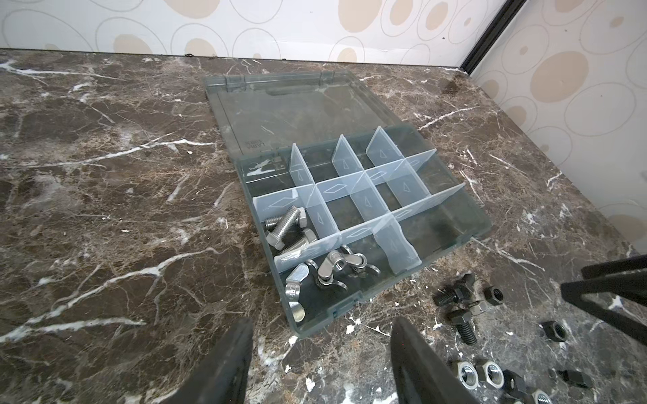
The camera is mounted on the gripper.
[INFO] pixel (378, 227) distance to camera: 0.287 m.
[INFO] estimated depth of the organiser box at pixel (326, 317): 0.206 m.
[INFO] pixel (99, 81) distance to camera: 0.344 m.
